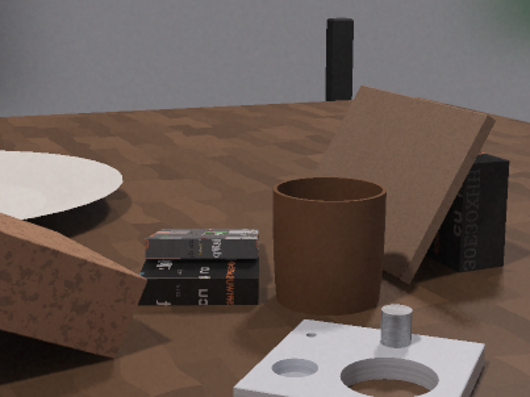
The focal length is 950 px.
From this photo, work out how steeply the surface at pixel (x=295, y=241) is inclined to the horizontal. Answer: 89 degrees
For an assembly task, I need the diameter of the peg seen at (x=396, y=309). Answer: 1.4 centimetres
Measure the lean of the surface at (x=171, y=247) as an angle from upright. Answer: 12 degrees
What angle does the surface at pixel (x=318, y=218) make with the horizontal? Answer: 90 degrees
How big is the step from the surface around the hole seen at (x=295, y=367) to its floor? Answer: 0.6 centimetres
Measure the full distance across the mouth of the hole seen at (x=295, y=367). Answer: 2.0 centimetres
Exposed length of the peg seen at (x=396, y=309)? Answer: 1.6 centimetres
